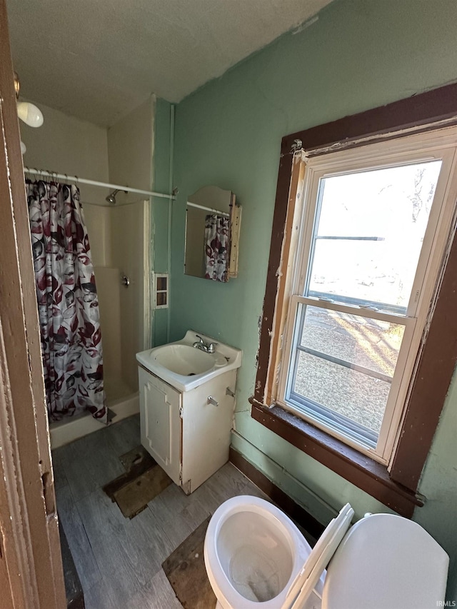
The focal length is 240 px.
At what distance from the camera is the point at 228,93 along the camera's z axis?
1.33m

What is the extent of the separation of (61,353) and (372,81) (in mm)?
2185

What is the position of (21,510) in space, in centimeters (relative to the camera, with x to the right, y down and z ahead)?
(-37, 37, 43)

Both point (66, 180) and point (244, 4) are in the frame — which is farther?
point (66, 180)

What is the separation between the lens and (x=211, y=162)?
58.3 inches

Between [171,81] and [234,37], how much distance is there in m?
0.49

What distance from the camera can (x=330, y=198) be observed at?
1123 mm

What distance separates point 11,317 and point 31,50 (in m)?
1.73

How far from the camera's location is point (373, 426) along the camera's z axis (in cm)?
110

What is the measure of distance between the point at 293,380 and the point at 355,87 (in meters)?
1.33

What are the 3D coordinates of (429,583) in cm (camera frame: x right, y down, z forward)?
(51, 71, 62)

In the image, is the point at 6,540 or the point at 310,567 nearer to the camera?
the point at 6,540

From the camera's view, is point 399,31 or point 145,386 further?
point 145,386

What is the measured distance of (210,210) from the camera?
1471 millimetres

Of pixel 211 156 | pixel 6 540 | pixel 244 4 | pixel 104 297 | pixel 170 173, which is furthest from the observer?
pixel 104 297

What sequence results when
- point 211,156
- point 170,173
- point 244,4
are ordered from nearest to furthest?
point 244,4
point 211,156
point 170,173

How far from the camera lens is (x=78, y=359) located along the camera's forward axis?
181 centimetres

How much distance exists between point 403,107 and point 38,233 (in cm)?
186

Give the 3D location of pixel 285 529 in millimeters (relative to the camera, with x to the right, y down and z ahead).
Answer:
(231, 903, 979)

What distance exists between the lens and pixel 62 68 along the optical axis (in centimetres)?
136

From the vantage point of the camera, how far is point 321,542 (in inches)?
27.0

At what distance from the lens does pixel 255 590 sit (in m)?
0.97

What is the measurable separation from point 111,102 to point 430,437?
255 cm
